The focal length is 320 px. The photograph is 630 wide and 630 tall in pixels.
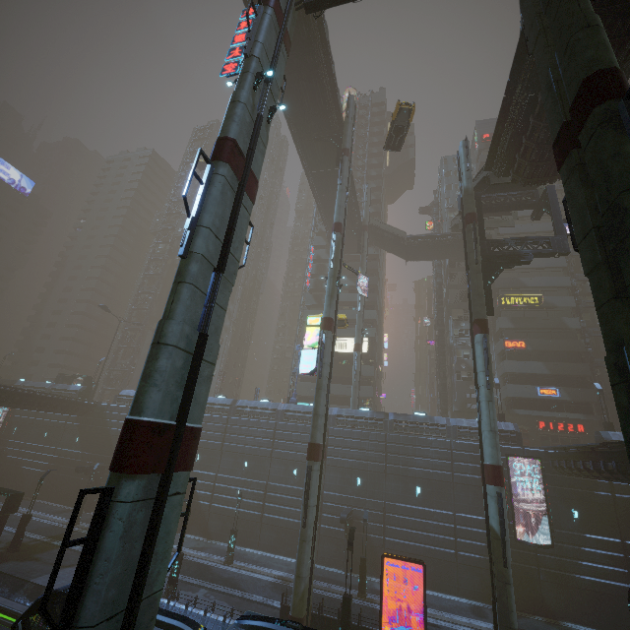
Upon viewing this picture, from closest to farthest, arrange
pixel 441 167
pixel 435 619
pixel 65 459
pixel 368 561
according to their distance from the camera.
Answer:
pixel 435 619
pixel 368 561
pixel 65 459
pixel 441 167

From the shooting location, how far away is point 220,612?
19281 millimetres

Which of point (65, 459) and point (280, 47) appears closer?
point (280, 47)

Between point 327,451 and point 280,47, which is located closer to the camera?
point 280,47

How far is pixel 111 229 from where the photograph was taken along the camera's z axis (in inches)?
3130

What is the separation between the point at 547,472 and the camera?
27.2 metres

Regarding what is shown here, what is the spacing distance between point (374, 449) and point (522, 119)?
94.2ft

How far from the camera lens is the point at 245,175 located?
11023 millimetres

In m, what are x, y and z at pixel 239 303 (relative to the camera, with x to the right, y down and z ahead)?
(-15.01, -2.26, 62.78)

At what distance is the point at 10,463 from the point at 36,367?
32.8 m

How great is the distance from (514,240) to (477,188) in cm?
589

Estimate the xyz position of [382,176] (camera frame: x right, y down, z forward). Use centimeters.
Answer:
(1308, -2684, 6112)

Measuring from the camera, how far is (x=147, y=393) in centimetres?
733

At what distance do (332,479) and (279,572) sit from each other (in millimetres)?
8617

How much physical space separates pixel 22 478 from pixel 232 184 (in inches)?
2093

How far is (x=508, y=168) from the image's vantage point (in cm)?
2183

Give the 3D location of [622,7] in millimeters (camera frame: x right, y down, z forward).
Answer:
(12489, -12489, 12789)

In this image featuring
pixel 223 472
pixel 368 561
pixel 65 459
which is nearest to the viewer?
pixel 368 561

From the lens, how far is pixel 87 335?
7106cm

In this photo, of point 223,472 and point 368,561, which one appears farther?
point 223,472

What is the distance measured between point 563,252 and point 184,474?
27329 mm

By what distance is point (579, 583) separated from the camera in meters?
24.1

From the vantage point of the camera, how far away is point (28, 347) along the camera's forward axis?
7050 cm
